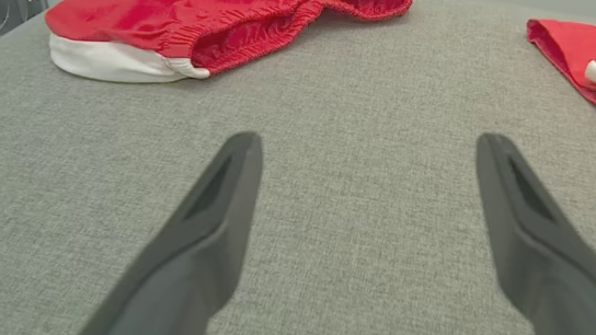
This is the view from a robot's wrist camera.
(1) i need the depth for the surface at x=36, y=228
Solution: 0.239 m.
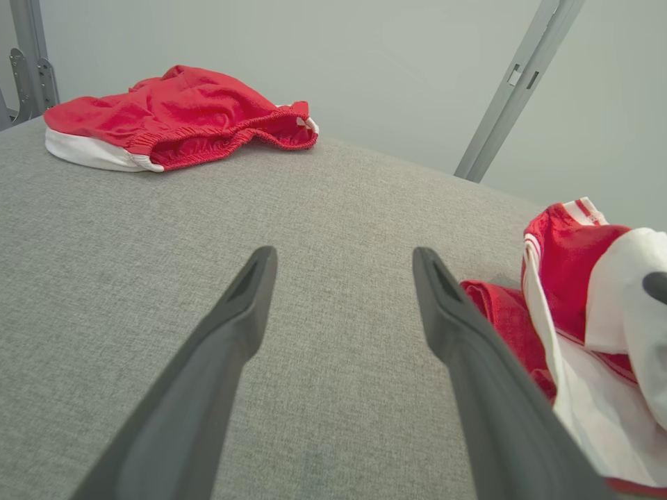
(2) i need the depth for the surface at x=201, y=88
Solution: 0.340 m.
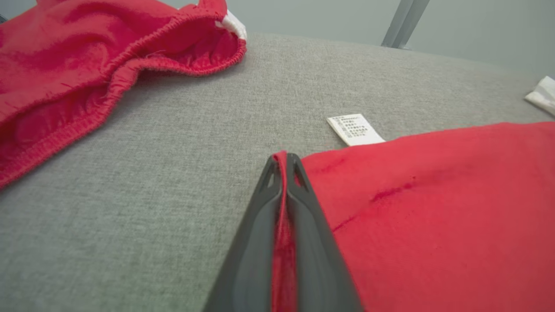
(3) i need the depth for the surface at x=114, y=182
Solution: 0.099 m.
